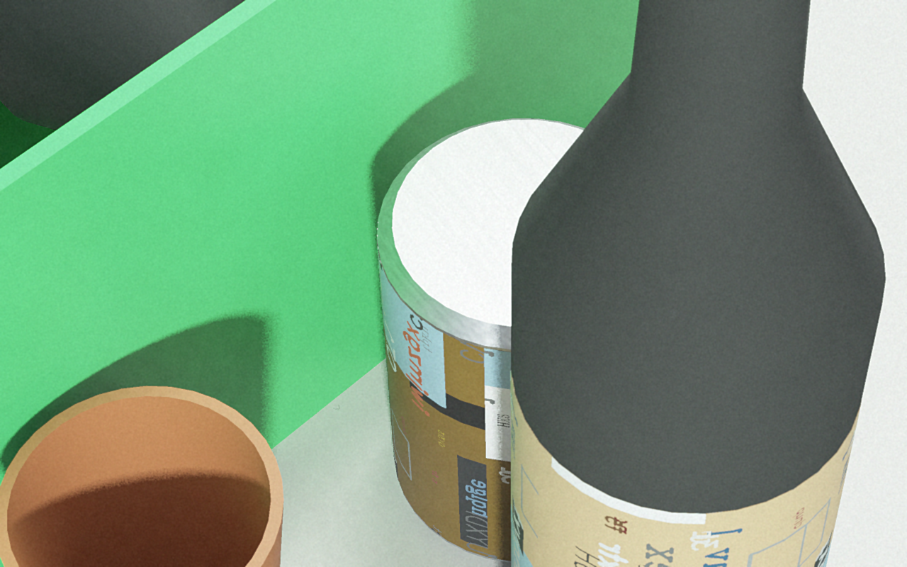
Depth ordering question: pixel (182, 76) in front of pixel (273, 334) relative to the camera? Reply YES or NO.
YES

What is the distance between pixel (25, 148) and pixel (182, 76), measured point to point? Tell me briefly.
Just about 217 mm.

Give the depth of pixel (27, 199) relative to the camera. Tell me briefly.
Estimated at 508 mm.

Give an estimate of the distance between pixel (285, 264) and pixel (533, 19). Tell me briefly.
roughly 97 mm

